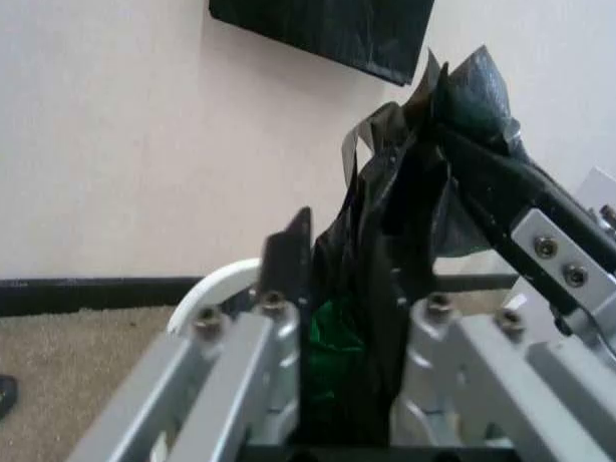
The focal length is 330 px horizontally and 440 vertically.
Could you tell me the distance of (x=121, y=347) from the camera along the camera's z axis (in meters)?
0.524

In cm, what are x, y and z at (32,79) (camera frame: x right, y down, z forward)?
(-32.5, -13.4, 38.2)

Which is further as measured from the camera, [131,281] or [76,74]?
[131,281]

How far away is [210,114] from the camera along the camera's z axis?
1.589 ft

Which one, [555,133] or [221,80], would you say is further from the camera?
[555,133]

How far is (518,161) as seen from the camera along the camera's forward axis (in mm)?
105

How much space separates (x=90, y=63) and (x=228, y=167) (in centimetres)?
20.8

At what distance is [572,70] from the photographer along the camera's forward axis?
76.4 centimetres

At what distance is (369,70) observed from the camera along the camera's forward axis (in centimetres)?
49.9

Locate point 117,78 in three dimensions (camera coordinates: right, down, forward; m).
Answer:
(-0.244, -0.147, 0.416)

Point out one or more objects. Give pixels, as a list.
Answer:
- bag (411, 219)

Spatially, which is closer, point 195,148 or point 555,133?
point 195,148

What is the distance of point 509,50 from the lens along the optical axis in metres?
0.656

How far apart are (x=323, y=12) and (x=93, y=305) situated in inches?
19.68

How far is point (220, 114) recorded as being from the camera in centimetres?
49.0

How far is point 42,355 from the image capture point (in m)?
0.472

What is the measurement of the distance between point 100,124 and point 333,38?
0.328 m
